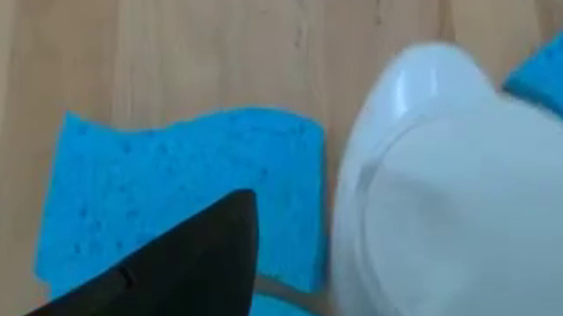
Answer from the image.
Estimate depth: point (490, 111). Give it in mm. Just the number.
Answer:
62
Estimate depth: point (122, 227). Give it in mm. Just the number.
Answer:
229
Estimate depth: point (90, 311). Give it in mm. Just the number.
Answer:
67
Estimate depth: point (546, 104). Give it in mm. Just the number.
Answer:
224
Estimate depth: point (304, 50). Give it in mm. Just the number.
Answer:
257
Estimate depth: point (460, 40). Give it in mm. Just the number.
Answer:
250
